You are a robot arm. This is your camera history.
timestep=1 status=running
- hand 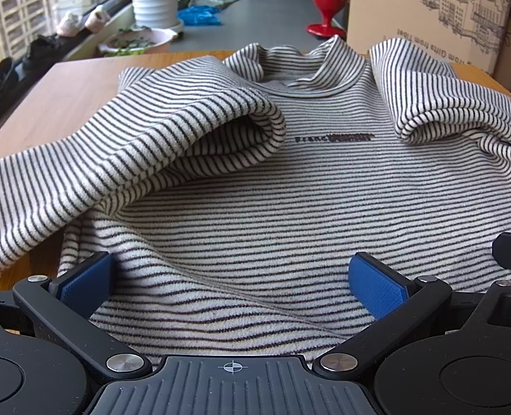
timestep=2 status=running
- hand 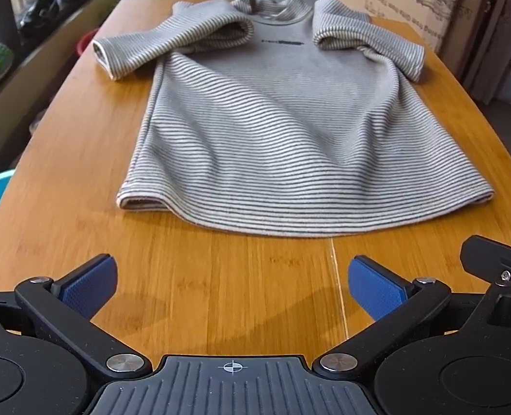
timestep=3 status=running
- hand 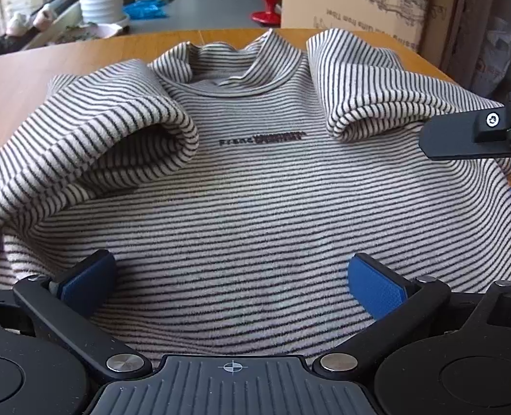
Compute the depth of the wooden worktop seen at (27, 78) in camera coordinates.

About 29.2 centimeters.

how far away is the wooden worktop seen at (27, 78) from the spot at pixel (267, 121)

My estimate is 25.1 centimeters.

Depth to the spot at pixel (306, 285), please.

That's 15.0 centimeters.

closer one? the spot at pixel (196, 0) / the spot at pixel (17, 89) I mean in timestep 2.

The spot at pixel (196, 0), by the look of it.

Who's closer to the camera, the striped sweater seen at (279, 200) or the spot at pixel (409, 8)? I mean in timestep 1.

The striped sweater seen at (279, 200) is closer to the camera.

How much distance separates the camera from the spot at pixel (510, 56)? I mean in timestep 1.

Its depth is about 57.9 centimeters.

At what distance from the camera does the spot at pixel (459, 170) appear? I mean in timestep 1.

21.4 centimeters.

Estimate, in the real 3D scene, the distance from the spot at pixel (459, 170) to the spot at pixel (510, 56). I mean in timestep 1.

62.0 centimeters or so.

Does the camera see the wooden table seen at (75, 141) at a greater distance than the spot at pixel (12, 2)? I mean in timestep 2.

No

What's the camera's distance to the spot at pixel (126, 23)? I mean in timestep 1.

The camera is 173.4 centimeters from the spot at pixel (126, 23).

